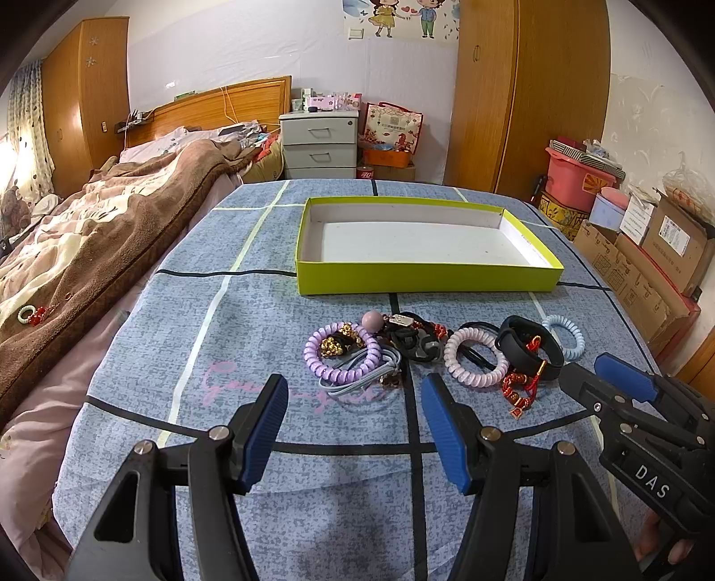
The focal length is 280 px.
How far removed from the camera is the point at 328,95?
4.267ft

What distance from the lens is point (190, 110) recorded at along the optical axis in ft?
4.219

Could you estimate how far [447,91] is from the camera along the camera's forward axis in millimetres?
1299

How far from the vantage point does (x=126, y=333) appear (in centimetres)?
19.1

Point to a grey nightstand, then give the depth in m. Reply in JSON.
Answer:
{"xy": [320, 143], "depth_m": 1.207}

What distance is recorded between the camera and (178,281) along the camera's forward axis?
0.788ft

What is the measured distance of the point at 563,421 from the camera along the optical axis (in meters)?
0.145

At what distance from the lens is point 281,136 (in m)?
1.171

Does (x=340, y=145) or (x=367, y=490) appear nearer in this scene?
(x=367, y=490)

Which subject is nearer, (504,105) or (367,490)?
(367,490)

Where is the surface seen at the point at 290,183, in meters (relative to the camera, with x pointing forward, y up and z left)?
(0.450, 0.223, 0.113)

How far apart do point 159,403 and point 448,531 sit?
7.82 inches

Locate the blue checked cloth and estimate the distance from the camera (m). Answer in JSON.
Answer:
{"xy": [250, 313], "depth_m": 0.220}

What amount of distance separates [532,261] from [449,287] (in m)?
0.151

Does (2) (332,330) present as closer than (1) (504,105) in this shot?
Yes

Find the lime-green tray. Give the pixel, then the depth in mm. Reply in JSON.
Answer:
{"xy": [425, 277], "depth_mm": 227}

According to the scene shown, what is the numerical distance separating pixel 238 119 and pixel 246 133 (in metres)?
0.294

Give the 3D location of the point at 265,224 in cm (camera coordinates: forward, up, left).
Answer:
(33.2, 10.8, 11.4)

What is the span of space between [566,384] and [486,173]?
4.024 feet

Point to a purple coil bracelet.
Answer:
(342,355)

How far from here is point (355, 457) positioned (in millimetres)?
136

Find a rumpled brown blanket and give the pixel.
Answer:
(112, 237)
